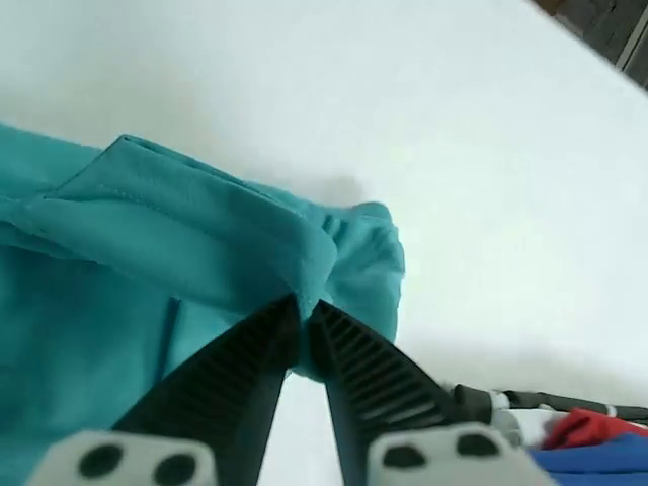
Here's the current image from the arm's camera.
(1) What distance is the spot at <508, 221> from the camera at?
Solution: 276 millimetres
(2) Depth estimate for the spot at <448, 111>, please.
Solution: 276 millimetres
(3) what depth is the spot at <469, 255> at
Solution: 269 millimetres
(4) What is the Euclidean distance between the spot at <508, 221> and the spot at <469, 255>?
Solution: 34 millimetres
(5) How far does the spot at <317, 388> lie from the point of view of this shot?
Solution: 240 millimetres
(6) From this vantage point, how far off is the spot at <87, 127>?
Solution: 230 millimetres
(7) need distance the spot at <501, 65> to the spot at <87, 127>
Solution: 241 millimetres
